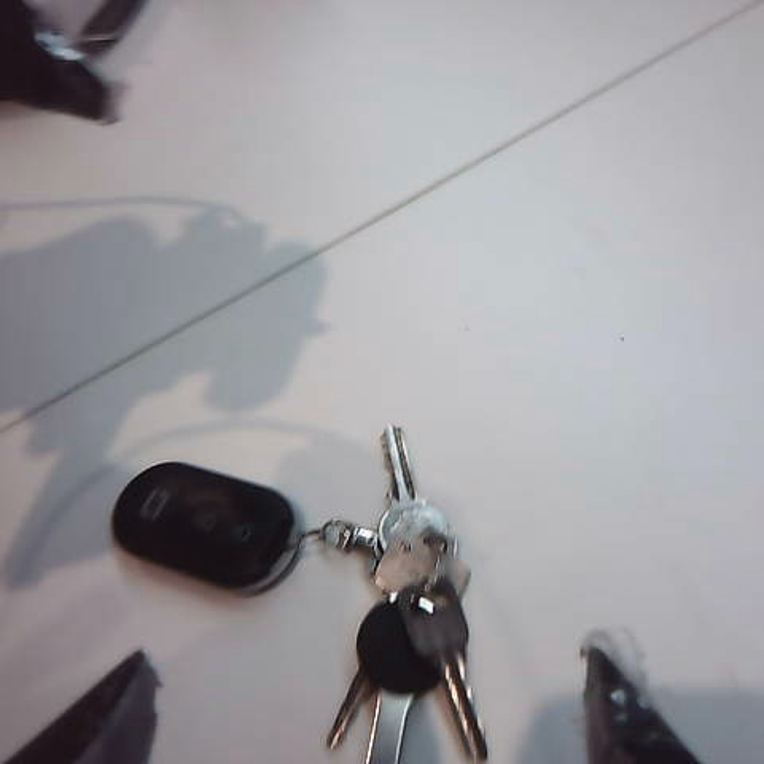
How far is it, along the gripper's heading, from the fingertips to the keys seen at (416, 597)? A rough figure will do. 9cm more.
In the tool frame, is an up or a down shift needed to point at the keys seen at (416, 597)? It's down in the gripper's frame.
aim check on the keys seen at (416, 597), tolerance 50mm no
